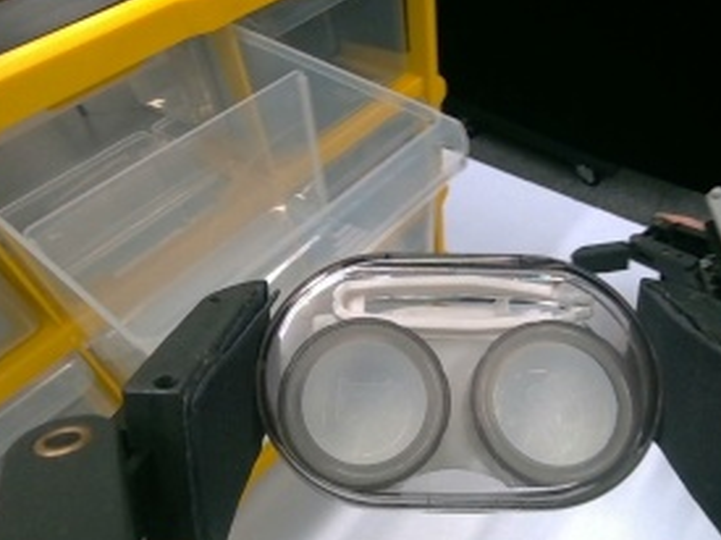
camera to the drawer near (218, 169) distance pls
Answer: 21.5 centimetres from the camera.
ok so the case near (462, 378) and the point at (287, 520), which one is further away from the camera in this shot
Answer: The point at (287, 520) is further.
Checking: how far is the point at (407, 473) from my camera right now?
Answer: The camera is 7.3 centimetres from the point at (407, 473).
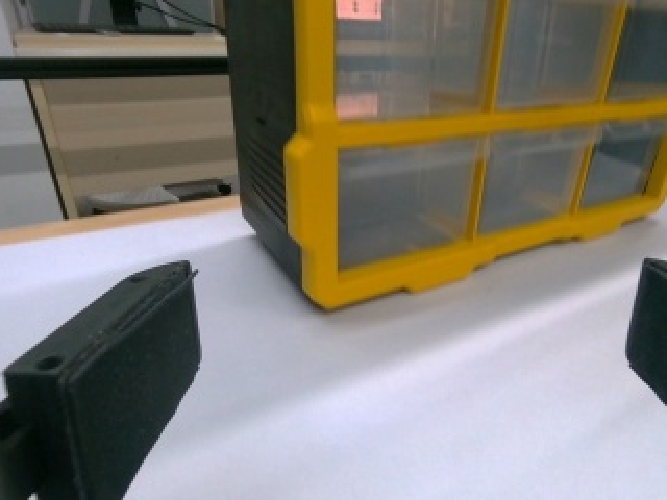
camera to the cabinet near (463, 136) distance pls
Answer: 29.0 centimetres from the camera.
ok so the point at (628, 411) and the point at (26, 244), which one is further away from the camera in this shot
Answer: The point at (26, 244) is further.
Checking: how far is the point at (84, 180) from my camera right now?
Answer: The camera is 129.4 centimetres from the point at (84, 180).
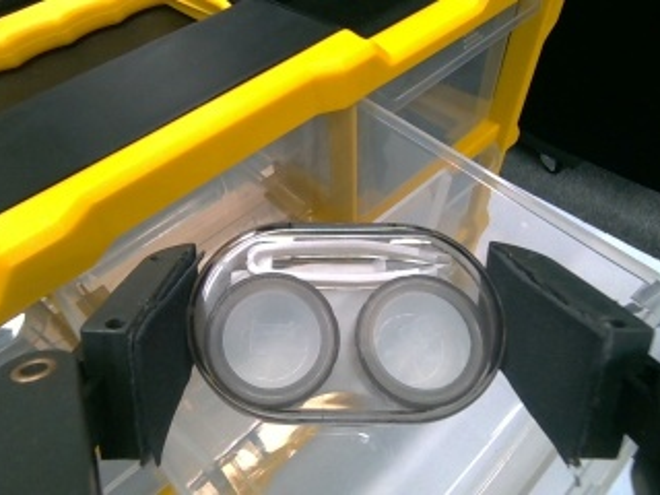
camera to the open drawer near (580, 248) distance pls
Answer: 12.7 centimetres from the camera.
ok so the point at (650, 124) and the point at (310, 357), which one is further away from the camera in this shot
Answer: The point at (650, 124) is further.
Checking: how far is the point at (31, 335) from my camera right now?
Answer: The camera is 11.6 centimetres from the point at (31, 335).
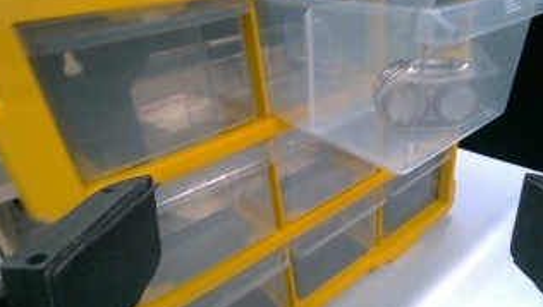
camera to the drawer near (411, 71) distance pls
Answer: 16.1 centimetres from the camera.
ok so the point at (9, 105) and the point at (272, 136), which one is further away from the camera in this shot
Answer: The point at (272, 136) is further.
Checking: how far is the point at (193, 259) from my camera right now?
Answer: The camera is 25.8 centimetres from the point at (193, 259).
